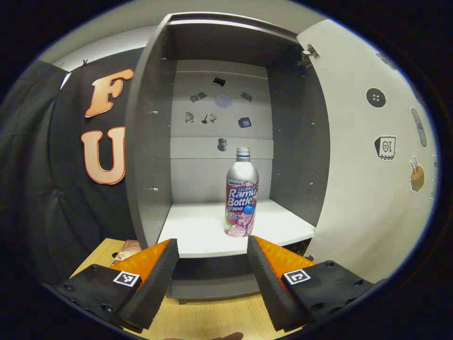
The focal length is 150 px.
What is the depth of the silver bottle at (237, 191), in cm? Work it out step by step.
True span ≈ 5.9 cm
Endpoints: (226, 191), (258, 193)
Apparent span = sqrt((258 - 226)^2 + (193 - 191)^2) = 32 px
Depth = focal length * true span / apparent span = 150 * 5.9 / 32 = 27.7 cm
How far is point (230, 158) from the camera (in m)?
0.500
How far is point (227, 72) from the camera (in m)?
0.455
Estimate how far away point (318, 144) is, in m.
0.276
